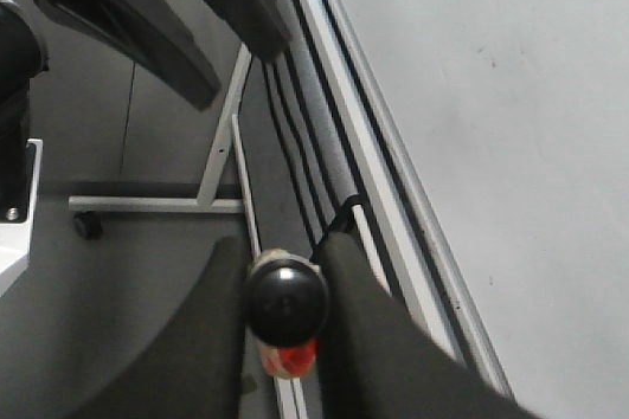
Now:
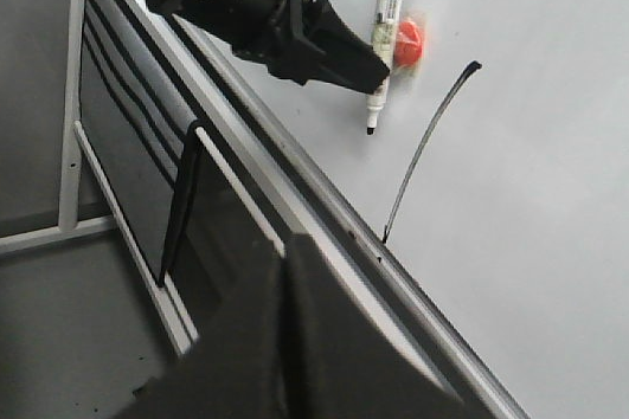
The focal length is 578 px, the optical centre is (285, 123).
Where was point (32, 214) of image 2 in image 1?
[175, 183]
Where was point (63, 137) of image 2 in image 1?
[219, 121]
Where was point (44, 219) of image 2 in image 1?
[185, 189]
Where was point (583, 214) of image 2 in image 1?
out of view
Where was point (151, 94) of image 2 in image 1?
[313, 139]
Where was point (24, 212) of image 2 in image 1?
[168, 179]
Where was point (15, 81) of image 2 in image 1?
hidden
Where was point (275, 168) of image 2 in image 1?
[438, 318]
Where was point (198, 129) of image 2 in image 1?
[356, 207]
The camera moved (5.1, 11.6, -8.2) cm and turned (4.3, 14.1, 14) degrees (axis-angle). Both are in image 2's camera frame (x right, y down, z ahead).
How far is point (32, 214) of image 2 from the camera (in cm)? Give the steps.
In image 1: (175, 183)
Lens distortion: small
Corrected for the turn = (175, 183) rotated by (-4.3, -14.1, -14) degrees = (42, 279)
Disparity in y = 279 - 214 = 65 px
Pixels from centre = 279 - 123 = 156 px
Depth = (focal length * move down - pixels from centre * move ahead) / disparity = (578 * 11.6 - 156 * (-8.2)) / 65 = (6704.8 - (-1279.2)) / 65 = 7984 / 65 = 122.8 cm
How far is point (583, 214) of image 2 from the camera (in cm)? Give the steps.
In image 1: out of view, so can't triangulate
Depth by eye: about 28.7 cm
